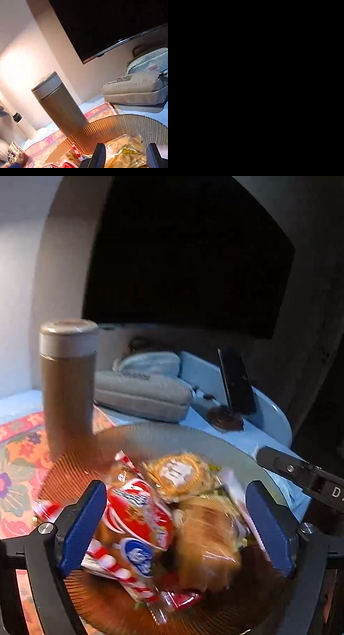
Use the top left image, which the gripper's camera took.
### Depth check: which is nearer the camera, point (28, 142) or point (77, 21)?
Point (77, 21).

### What's the extra depth of point (120, 4) beyond point (51, 75) (metres)?
0.111 m.

### depth of point (160, 40)
In metres, please.
0.534 m.

